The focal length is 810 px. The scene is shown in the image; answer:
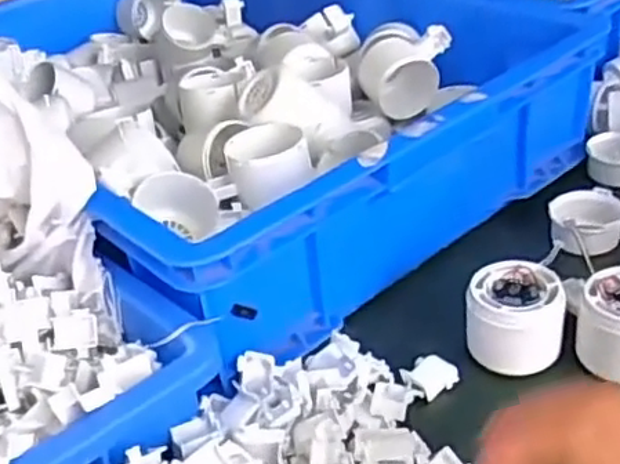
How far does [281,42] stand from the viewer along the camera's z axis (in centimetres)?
75.6

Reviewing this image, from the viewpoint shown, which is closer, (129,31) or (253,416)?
(253,416)

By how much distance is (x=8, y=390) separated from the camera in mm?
434

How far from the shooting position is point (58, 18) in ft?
3.13

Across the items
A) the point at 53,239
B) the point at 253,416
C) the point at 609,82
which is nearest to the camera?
the point at 253,416

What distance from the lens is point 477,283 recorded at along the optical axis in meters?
0.51

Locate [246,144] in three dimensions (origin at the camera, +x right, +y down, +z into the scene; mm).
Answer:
(-45, -61, 564)

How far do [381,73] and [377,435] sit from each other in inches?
14.14

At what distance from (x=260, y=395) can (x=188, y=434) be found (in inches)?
1.82

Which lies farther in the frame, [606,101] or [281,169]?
[606,101]

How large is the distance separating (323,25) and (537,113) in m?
0.25

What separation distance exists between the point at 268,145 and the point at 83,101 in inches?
9.79

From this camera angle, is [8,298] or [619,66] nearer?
[8,298]

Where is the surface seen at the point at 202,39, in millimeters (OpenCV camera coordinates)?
(-117, -208, 876)

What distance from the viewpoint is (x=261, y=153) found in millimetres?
559

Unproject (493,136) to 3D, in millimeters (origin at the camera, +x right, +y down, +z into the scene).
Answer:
(137, -72, 611)

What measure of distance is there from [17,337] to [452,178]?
320 millimetres

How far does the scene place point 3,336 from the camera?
469 mm

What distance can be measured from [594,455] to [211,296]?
0.23 meters

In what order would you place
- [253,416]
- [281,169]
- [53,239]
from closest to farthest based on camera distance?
[253,416], [53,239], [281,169]

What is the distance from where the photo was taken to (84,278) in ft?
1.66

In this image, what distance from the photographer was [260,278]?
1.607 ft

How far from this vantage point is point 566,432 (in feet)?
0.96
